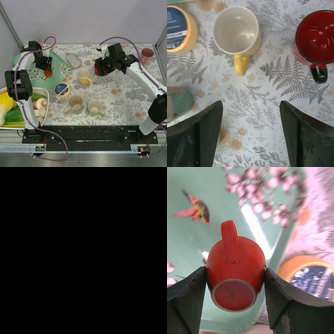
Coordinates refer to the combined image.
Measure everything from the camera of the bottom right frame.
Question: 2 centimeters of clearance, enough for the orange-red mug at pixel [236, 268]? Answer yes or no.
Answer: No.

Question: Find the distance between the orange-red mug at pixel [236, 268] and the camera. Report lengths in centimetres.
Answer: 12.2 centimeters.

